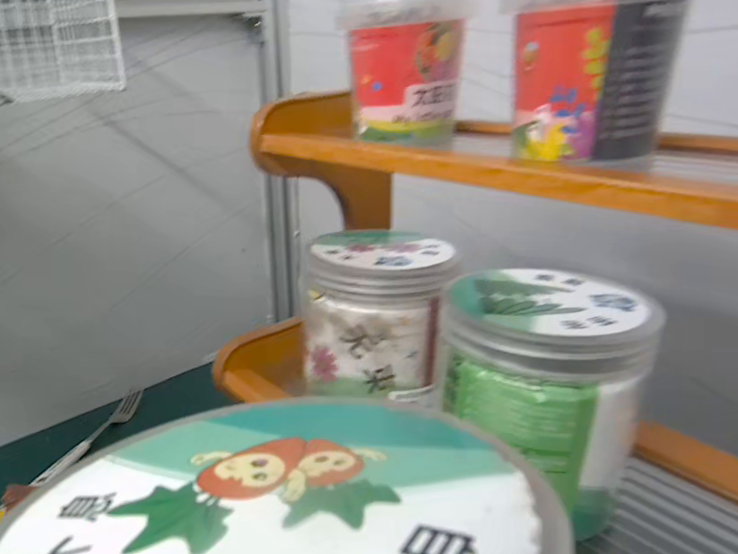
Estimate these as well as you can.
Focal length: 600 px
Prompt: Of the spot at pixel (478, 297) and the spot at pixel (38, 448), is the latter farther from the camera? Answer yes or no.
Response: yes

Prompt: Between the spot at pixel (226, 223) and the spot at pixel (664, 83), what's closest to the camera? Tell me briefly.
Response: That's the spot at pixel (664, 83).

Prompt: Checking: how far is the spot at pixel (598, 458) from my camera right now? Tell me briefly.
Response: It's roughly 25.2 centimetres from the lens.

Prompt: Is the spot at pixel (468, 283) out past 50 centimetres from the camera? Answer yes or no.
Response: no

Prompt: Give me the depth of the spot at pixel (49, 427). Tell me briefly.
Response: Depth: 60.3 centimetres.

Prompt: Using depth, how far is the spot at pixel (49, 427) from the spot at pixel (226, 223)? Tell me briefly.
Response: About 32.0 centimetres, straight-line.

